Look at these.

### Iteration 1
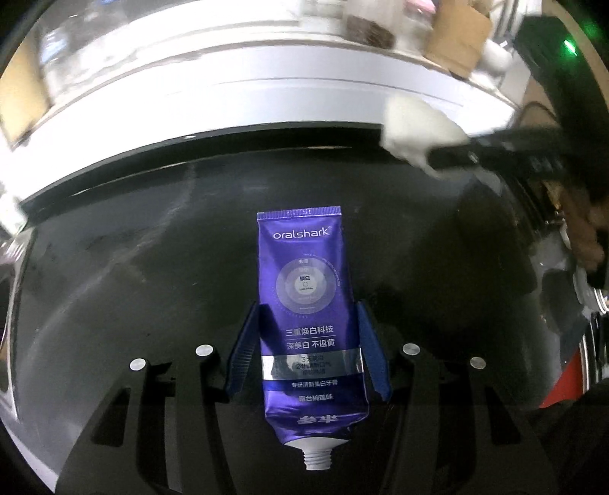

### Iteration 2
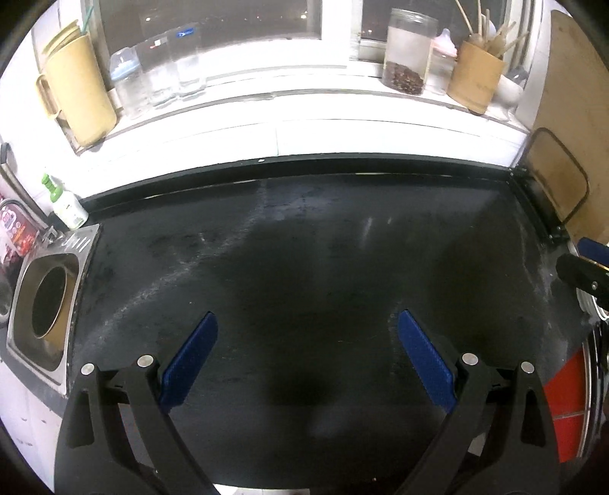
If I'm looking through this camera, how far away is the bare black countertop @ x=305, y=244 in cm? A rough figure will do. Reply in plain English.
Seen from the camera, the bare black countertop @ x=305, y=244 lies at a depth of 36 cm.
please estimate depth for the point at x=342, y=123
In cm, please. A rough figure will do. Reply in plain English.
From the viewpoint of this photo, the point at x=342, y=123 is 37 cm away.
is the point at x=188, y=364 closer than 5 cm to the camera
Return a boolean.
false
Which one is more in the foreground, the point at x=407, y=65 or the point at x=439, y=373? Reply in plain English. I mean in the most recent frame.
The nearer to the camera, of the point at x=407, y=65 and the point at x=439, y=373, is the point at x=439, y=373.
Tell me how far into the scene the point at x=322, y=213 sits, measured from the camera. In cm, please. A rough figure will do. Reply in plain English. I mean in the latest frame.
From where the picture was taken, the point at x=322, y=213 is about 39 cm away.
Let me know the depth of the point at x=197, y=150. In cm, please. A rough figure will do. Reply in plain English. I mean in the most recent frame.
Measured from the camera, the point at x=197, y=150 is 38 cm away.
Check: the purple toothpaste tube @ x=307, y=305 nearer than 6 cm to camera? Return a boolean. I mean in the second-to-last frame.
false
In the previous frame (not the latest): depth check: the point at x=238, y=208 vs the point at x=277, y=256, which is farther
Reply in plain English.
Of the two, the point at x=238, y=208 and the point at x=277, y=256, the farther is the point at x=238, y=208.
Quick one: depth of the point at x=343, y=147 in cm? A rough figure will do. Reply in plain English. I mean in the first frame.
The depth at the point at x=343, y=147 is 36 cm.
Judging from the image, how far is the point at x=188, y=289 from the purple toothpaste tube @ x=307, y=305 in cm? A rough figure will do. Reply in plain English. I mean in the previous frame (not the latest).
Taking depth into account, the point at x=188, y=289 and the purple toothpaste tube @ x=307, y=305 are 16 cm apart.
